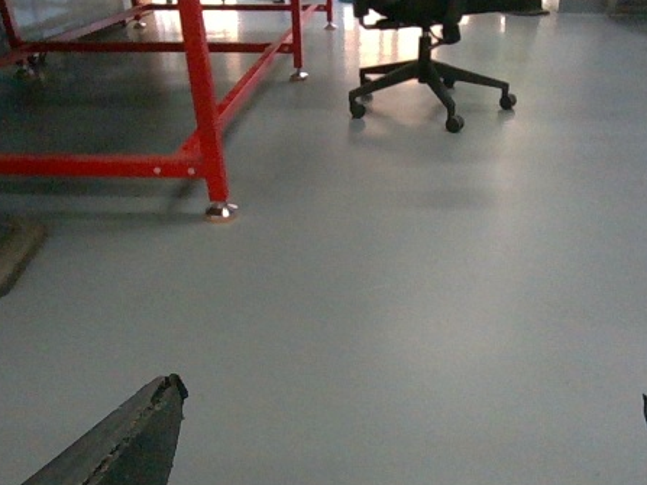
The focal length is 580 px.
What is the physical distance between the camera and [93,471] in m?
0.077

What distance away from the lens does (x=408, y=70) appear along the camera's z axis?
2136 mm

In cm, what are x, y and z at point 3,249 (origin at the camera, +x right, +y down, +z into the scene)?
(-68.4, 1.7, 127.9)

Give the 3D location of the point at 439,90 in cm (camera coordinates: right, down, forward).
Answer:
(40.9, -53.5, 203.1)

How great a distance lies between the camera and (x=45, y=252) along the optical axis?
1325mm

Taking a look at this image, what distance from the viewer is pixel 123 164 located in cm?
139.4

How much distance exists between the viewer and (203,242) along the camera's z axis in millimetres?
1344

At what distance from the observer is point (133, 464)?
8.5 cm

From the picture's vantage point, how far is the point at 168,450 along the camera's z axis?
0.098 metres

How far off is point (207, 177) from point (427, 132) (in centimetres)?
88.8

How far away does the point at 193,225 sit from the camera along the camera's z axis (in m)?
1.419

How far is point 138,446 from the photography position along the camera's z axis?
86mm

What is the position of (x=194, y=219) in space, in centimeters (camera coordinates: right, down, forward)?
(-31.6, -5.5, 145.0)
